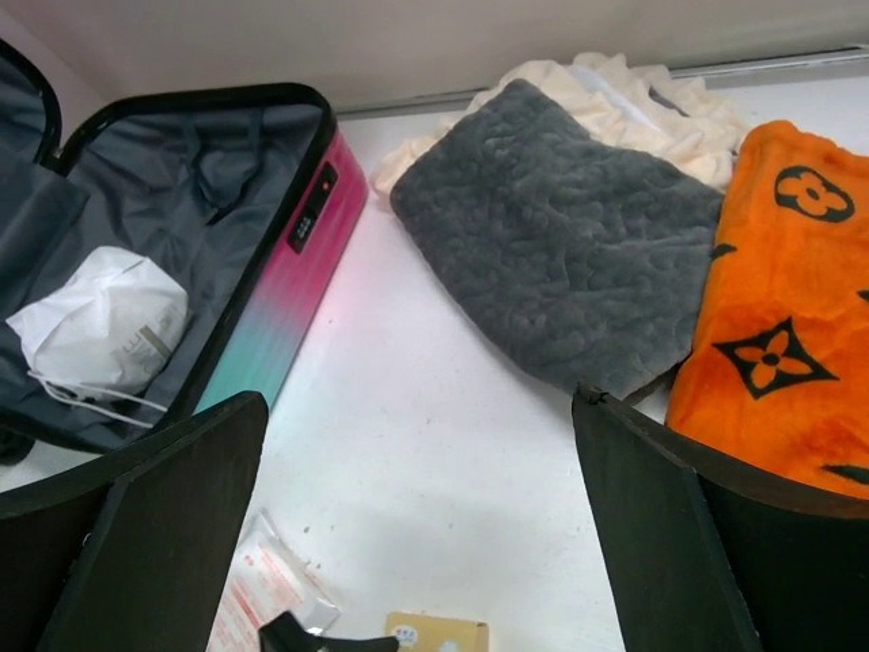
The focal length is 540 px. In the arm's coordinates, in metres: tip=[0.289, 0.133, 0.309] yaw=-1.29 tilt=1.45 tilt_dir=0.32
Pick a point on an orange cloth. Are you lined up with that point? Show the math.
Orange cloth: at (770, 390)
Going straight down, the gripper lands at: (567, 562)
Error right in the image ≈ 0.149 m
Error up in the image ≈ 0.087 m
Image right, in the arm's axes = (cos(yaw), sin(yaw)) = (cos(-1.29), sin(-1.29)) = (0.277, -0.961)
Image up, in the arm's axes = (-sin(yaw), cos(yaw)) = (0.961, 0.277)
Move = error right · image right + error up · image up = 0.149 · (0.277, -0.961) + 0.087 · (0.961, 0.277) = (0.125, -0.119) m
Goal = tip + move = (0.289, 0.133) + (0.125, -0.119) = (0.414, 0.014) m
Distance to move = √(0.125² + (-0.119)²) = 0.173 m
Lined up (within 0.02 m)? 0.173 ≥ 0.02, so no
